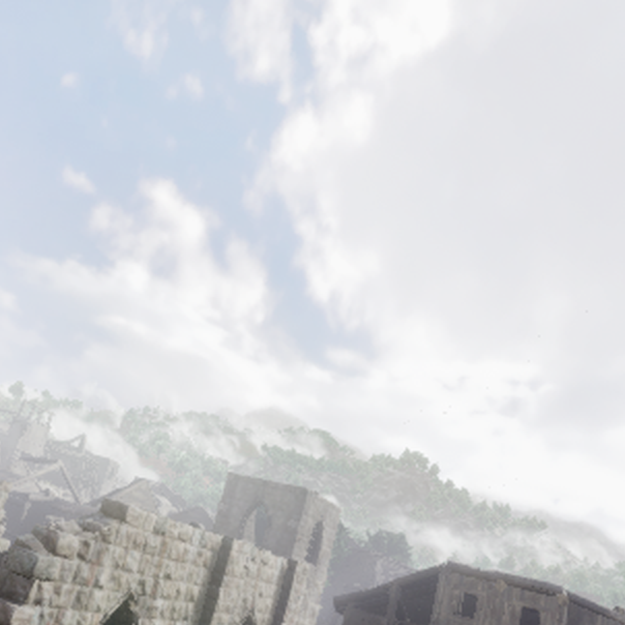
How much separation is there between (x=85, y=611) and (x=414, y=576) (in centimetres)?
1973

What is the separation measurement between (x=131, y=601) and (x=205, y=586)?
3.32 meters

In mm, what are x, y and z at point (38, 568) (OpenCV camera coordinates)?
(-5156, 4853, 11533)

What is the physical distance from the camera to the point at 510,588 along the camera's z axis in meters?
26.1

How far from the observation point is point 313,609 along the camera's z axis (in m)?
41.5

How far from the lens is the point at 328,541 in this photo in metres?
43.3

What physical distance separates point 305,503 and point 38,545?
29.4 m

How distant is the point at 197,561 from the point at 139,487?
110 feet

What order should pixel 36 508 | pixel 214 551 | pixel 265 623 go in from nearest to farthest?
1. pixel 214 551
2. pixel 265 623
3. pixel 36 508

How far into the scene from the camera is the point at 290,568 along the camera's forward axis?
2184 centimetres

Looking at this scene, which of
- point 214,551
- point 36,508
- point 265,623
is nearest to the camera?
point 214,551

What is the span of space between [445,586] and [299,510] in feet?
47.9

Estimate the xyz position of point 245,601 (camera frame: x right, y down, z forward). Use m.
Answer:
(-2.10, 8.98, 19.32)

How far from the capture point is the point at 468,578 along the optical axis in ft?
87.5

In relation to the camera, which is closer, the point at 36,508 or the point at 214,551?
the point at 214,551

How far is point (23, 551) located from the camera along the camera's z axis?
11.7 meters

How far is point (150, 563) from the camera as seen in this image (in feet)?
48.6

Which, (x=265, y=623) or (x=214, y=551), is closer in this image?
(x=214, y=551)

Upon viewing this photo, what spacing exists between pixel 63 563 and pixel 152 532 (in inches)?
114

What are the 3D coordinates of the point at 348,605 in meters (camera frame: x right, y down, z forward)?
(1.72, 14.77, 31.70)

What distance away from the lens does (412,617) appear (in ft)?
114

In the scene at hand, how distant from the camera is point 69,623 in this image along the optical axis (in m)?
12.4
